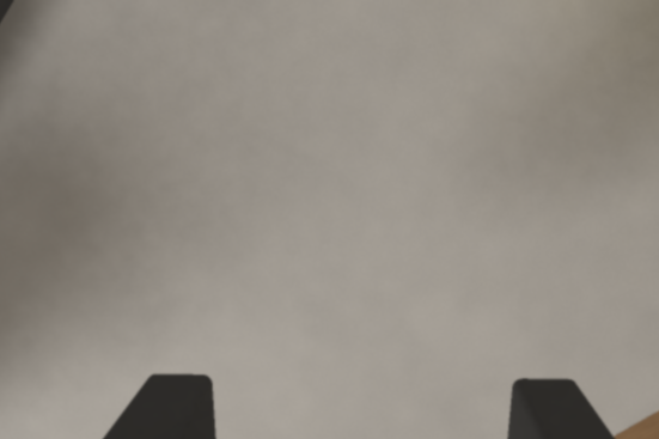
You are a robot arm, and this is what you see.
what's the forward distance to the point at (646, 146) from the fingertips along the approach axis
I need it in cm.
7.9

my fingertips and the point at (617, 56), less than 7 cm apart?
No.

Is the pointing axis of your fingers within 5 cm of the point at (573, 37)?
No.

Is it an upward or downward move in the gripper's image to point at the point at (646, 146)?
up

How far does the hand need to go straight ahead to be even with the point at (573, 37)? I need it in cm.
8.0

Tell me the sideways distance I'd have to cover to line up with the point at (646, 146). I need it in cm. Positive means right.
8.6

